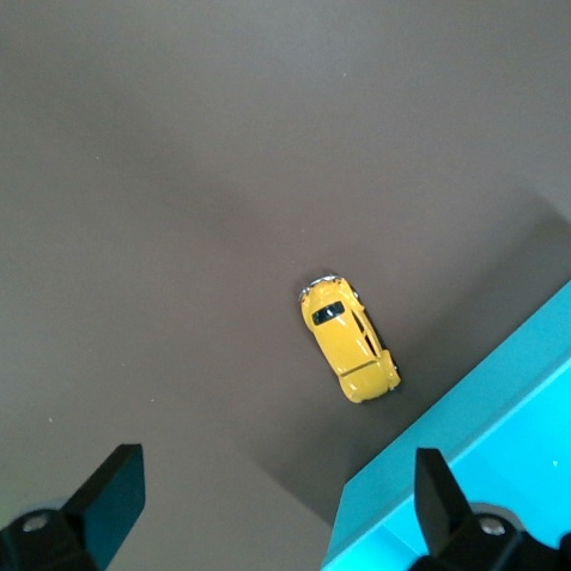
The yellow beetle car — how wide is it in reality in cm? A rough figure will do.
About 5 centimetres
please estimate depth for the yellow beetle car
I need it in cm. A rough figure will do.
About 36 centimetres
Determine the length of the yellow beetle car. I need it in cm. A rough figure will do.
About 11 centimetres
